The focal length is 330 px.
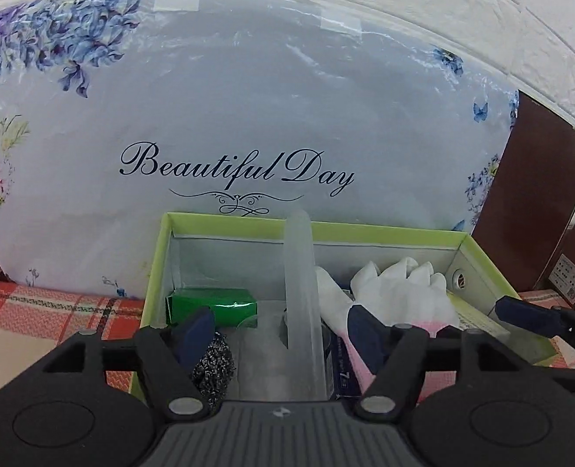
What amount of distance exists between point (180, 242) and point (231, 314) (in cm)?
6.7

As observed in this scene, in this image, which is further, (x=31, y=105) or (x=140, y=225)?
(x=140, y=225)

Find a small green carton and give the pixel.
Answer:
[215,306]

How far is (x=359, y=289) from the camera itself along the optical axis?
0.24 m

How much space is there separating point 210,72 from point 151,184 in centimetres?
8.9

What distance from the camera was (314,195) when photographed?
244mm

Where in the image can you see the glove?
[399, 291]

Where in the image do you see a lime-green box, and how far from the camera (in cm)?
(373, 228), 26.0 cm

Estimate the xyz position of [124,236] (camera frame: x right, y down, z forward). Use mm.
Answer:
(-129, 3, 236)

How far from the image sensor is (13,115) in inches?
6.29

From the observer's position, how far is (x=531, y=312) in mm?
174

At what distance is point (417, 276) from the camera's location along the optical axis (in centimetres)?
24.3

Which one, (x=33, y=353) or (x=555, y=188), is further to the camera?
(x=555, y=188)

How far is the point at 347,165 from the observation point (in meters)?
0.23

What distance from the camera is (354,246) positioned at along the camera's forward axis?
0.27m

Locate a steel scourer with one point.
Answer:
(215, 367)

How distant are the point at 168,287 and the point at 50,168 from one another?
0.13 metres

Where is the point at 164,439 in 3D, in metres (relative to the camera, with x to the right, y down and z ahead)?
(-0.023, 0.039, 0.049)

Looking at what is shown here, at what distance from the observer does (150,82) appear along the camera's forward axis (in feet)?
0.58

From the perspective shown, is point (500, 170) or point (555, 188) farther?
point (555, 188)

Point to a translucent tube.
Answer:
[301,286]

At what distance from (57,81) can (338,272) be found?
0.27m
